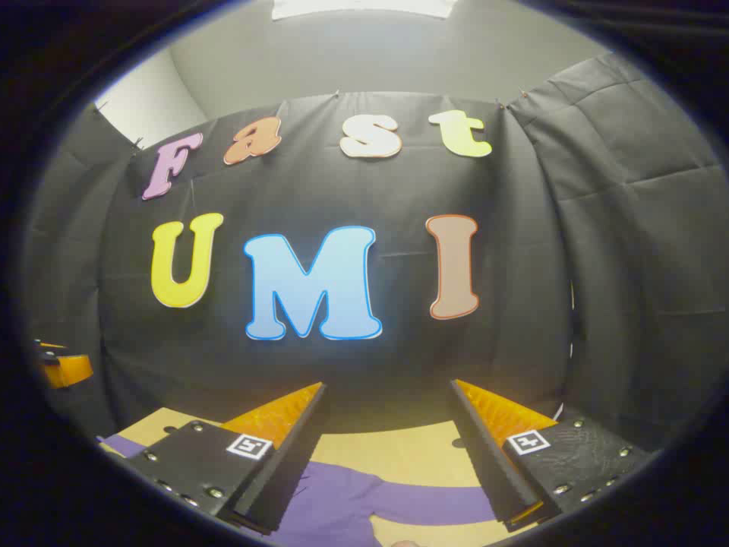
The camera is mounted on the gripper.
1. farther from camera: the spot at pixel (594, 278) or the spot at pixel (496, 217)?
The spot at pixel (496, 217)
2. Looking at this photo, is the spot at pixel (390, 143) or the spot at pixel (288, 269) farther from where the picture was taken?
The spot at pixel (390, 143)
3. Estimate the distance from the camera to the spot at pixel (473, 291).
66.9 centimetres
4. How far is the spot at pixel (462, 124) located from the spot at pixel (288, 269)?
90.8 centimetres
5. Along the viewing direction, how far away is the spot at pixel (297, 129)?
73.0 centimetres
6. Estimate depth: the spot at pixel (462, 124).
75.9 centimetres
